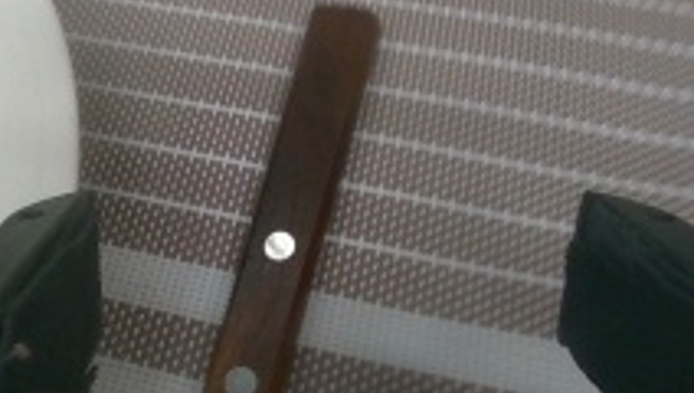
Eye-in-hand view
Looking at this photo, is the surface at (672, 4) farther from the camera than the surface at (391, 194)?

yes

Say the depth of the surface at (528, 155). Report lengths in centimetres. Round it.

16 cm

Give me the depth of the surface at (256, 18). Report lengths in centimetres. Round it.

18 cm

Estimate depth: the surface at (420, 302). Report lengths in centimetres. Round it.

14 cm

